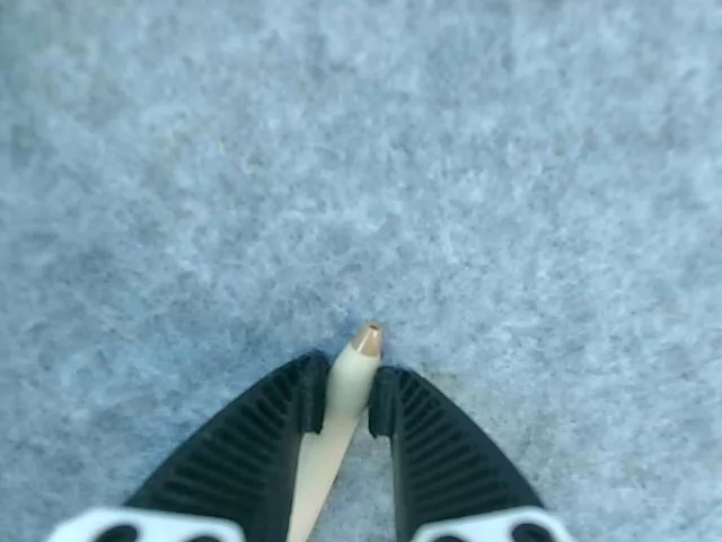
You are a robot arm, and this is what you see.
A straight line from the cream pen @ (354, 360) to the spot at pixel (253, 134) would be 52mm long.
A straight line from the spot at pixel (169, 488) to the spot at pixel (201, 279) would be 44mm long.
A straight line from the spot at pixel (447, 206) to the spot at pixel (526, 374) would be 45mm long.
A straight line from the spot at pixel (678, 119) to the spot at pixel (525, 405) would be 70mm long.
